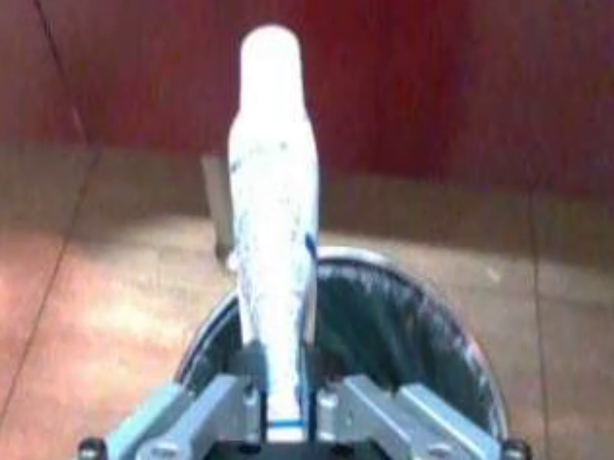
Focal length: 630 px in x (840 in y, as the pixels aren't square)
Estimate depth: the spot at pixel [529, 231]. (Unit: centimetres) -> 80.9 centimetres
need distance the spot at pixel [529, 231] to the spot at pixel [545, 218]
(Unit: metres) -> 0.029 metres
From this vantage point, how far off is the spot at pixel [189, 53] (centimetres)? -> 55.1 centimetres
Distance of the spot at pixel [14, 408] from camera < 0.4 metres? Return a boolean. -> false
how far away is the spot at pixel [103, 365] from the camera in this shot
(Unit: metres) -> 0.799 metres
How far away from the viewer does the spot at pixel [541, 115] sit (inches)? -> 21.0 inches
